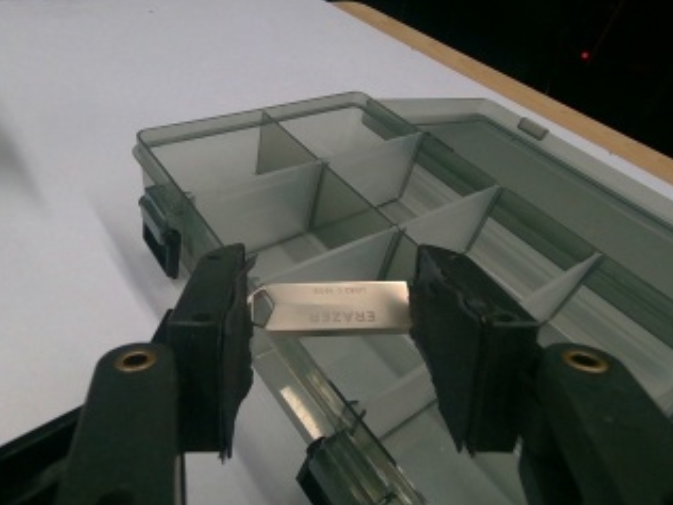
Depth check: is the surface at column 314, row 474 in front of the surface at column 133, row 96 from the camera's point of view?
yes
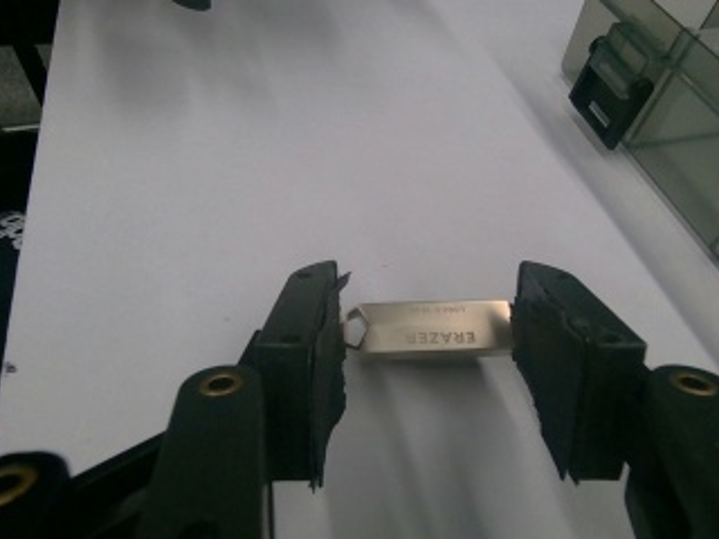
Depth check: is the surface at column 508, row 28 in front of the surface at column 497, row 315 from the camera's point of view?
no
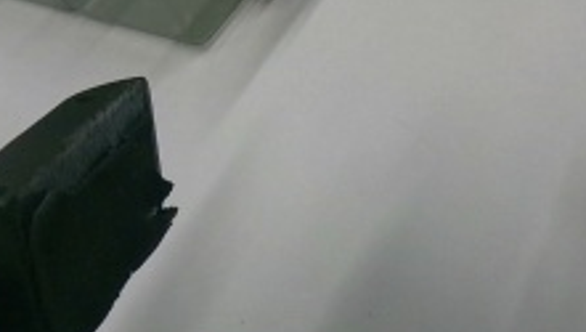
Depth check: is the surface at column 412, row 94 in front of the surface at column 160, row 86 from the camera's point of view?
yes
